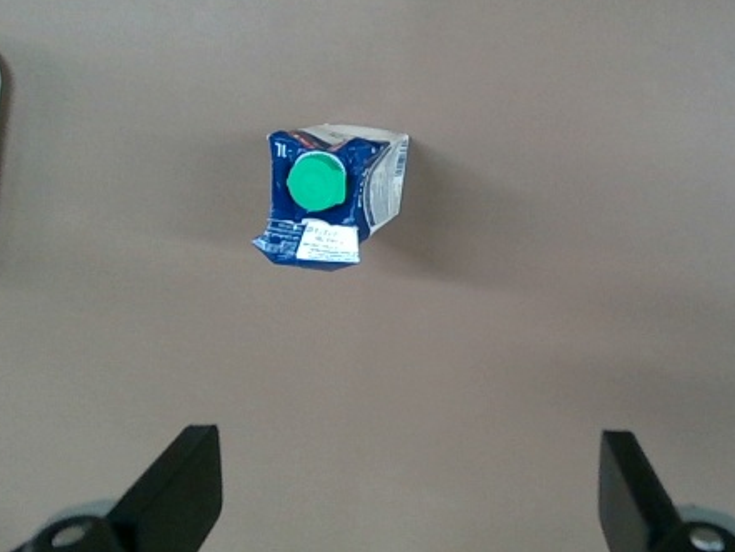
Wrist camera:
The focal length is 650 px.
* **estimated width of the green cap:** 3.4 cm
